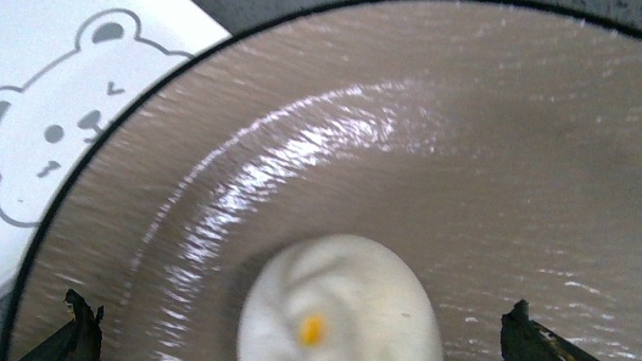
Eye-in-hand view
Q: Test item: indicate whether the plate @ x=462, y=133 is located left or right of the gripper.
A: Right
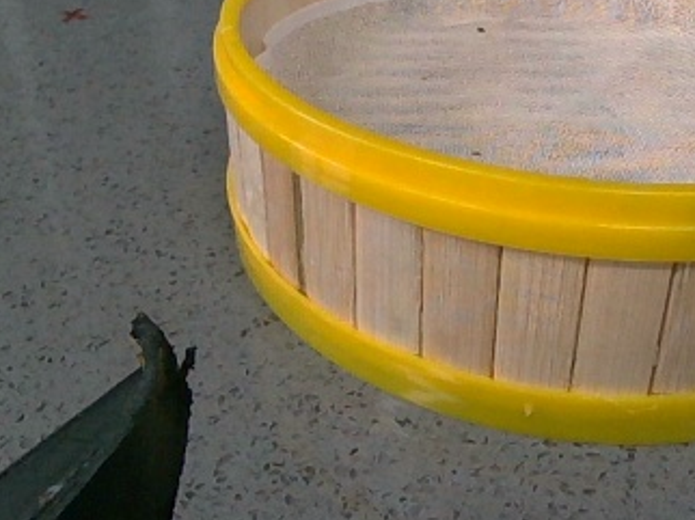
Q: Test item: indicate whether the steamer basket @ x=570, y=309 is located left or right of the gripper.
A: Right
